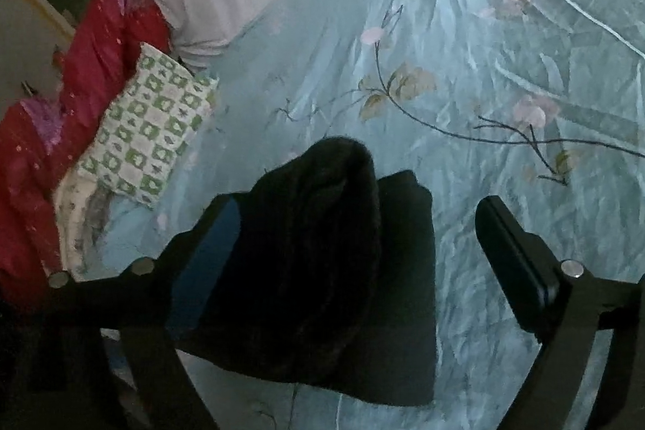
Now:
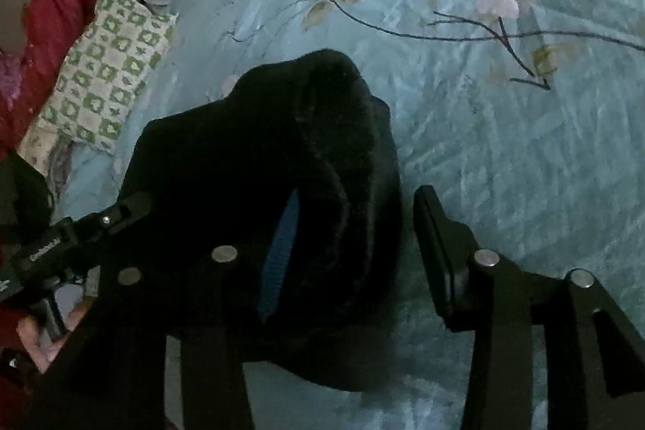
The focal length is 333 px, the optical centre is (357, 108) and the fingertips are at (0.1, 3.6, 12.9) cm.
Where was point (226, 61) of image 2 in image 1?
[283, 138]
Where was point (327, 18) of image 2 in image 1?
[384, 112]
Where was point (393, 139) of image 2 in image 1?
[432, 221]
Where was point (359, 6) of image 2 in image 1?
[413, 104]
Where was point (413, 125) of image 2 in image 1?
[464, 209]
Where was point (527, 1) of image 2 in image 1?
[552, 112]
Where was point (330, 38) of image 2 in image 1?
[388, 131]
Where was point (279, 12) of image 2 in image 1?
[334, 98]
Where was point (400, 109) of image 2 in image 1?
[453, 197]
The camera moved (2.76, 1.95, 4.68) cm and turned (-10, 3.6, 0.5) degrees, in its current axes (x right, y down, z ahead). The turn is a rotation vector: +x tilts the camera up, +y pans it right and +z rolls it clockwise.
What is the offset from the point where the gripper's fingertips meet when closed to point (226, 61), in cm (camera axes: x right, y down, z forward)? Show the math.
Match in image 1: (283, 138)
Lens distortion: too large to triangulate
Depth ≈ 33.9 cm
Right of the camera ≈ -14.1 cm
Down from the camera ≈ -5.1 cm
Offset = (right, down, depth) - fingertips = (-14.1, -5.1, 33.9) - (0.1, 3.6, 12.9) = (-14.2, -8.7, 21.0) cm
Between the fingers? no
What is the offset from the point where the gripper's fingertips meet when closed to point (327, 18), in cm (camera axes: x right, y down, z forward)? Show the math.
Match in image 1: (384, 112)
Lens distortion: small
Corrected for the turn = (384, 112) rotated by (10, -3.6, -0.5) degrees = (363, 53)
Disparity in x = 363 - 327 = 36 px
Pixels from centre = 363 - 357 = 6 px
Depth = (focal length × move right - pixels from centre × move ahead) / disparity = (333 × 2.76 - 6 × 4.68) / 36 = (919.08 - 28.08) / 36 = 891 / 36 = 24.8 cm
Right of the camera ≈ -2.3 cm
Down from the camera ≈ -6.9 cm
Offset = (right, down, depth) - fingertips = (-2.3, -6.9, 24.8) - (0.1, 3.6, 12.9) = (-2.4, -10.5, 11.9) cm
Between the fingers? no
